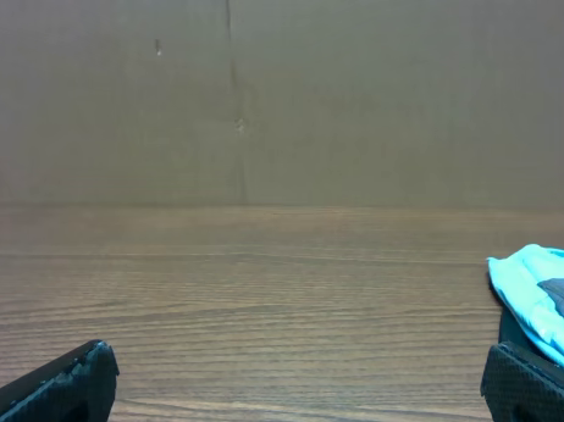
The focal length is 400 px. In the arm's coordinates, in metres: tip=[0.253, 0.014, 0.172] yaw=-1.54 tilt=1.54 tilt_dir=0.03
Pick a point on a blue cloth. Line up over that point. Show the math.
Blue cloth: pixel (540, 264)
Where the gripper would land: below the picture
Error right in the picture: about 0.267 m
Error up in the picture: about 0.306 m
Picture right, in the arm's axes = (cos(yaw), sin(yaw)) = (cos(-1.54), sin(-1.54)) = (0.031, -1.000)
Picture up, in the arm's axes = (-sin(yaw), cos(yaw)) = (1.000, 0.031)
Move = error right * picture right + error up * picture up = 0.267 * (0.031, -1.000) + 0.306 * (1.000, 0.031) = (0.314, -0.258) m
New position = tip + move = (0.253, 0.014) + (0.314, -0.258) = (0.567, -0.244) m
Length of the move = sqrt(0.314^2 + (-0.258)^2) = 0.406 m
Lined up before the move (within 0.02 m)? 0.406 >= 0.02, so no
